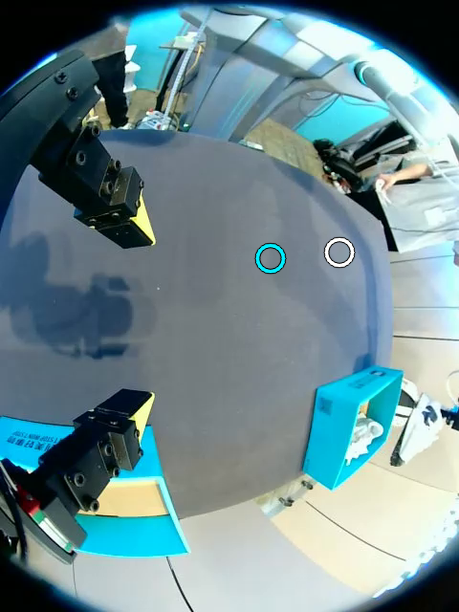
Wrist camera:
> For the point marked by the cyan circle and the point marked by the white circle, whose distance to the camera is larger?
point marked by the white circle
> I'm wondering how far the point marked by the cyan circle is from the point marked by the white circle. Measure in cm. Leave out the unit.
28.0
